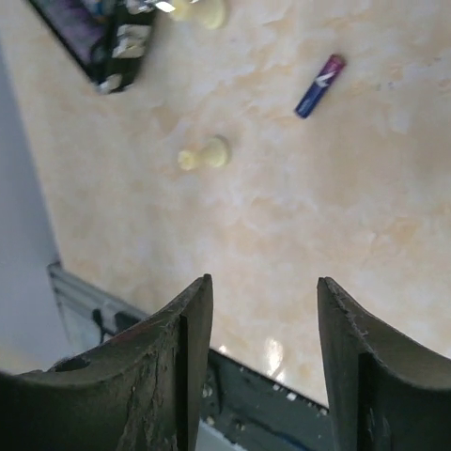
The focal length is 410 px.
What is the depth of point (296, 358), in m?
0.36
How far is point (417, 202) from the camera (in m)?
0.24
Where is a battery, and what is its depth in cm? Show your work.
Position in the image: (334, 65)
Endpoints: (298, 116), (341, 56)
Size in pixels = sqrt((341 - 298)^2 + (116 - 56)^2) = 74 px
Real size ≈ 4.4 cm
Distance from the camera = focal length * real size / size in pixels = 410 * 4.4 / 74 = 24.4 cm
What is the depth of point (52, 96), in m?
0.48
